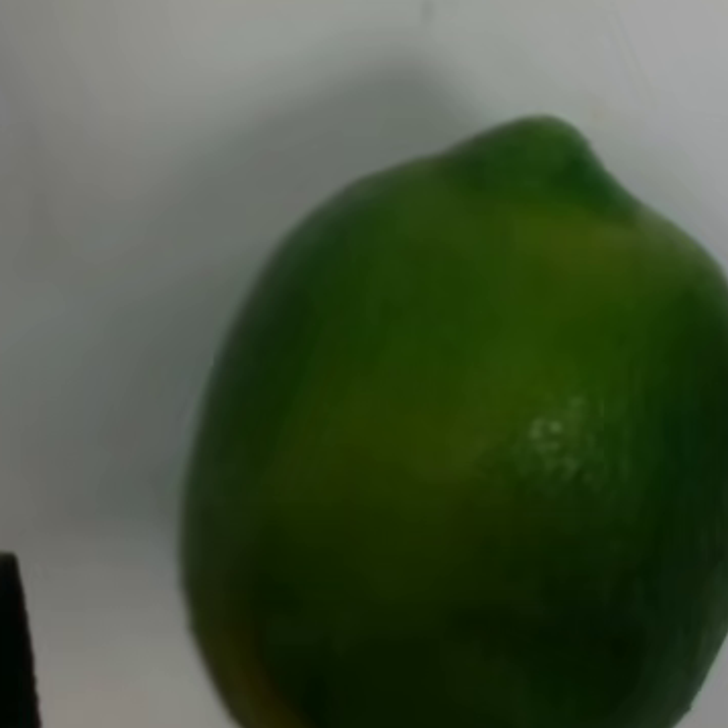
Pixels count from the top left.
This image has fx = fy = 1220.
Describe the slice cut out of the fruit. No slice is visibly cut out of the fruit; the part in view looks whole.
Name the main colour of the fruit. The fruit is mainly green.
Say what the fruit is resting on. The fruit is resting on a plain, pale surface.
In this image, is the lime at column 480, row 478 less than 3.4 cm from the tips of the fingers? Answer yes or no. yes
